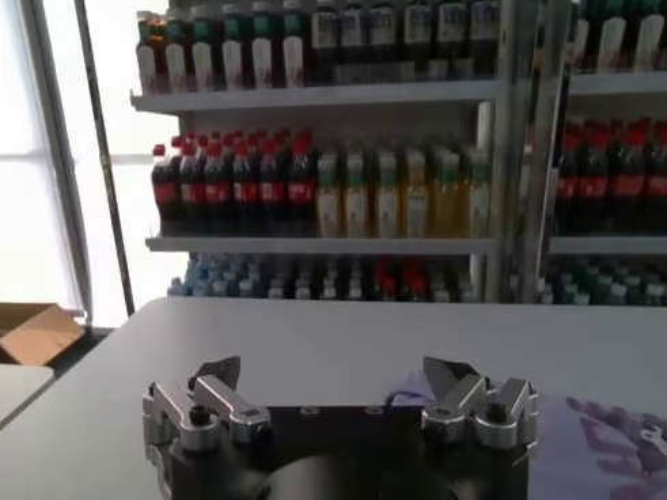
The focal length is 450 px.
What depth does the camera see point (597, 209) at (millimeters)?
1073 mm
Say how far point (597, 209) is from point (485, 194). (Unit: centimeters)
26.1 cm
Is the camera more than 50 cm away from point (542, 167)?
Yes
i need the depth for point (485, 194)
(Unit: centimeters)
107.1 cm
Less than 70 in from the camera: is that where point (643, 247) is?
Yes
